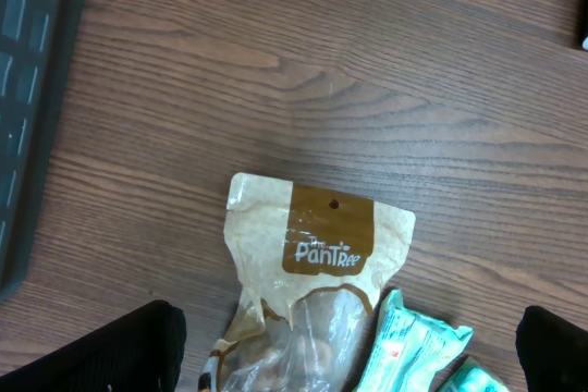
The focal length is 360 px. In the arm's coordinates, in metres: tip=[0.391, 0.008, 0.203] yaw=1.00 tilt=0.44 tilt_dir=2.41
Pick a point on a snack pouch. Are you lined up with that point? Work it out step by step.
Snack pouch: at (318, 241)
Where the gripper would land: (329, 240)
Error right in the picture ≈ -0.008 m
Error up in the picture ≈ 0.000 m
Picture right, in the arm's axes = (cos(yaw), sin(yaw)) = (cos(1.00), sin(1.00)) = (0.540, 0.841)
Picture up, in the arm's axes = (-sin(yaw), cos(yaw)) = (-0.841, 0.540)
Move = error right × picture right + error up × picture up = -0.008 × (0.540, 0.841) + 0.000 × (-0.841, 0.540) = (-0.004, -0.007) m
Goal = tip + move = (0.391, 0.008) + (-0.004, -0.007) = (0.387, 0.001) m
Length of the move = √((-0.004)² + (-0.007)²) = 0.008 m
Lined up (within 0.02 m)? 0.008 < 0.02, so yes
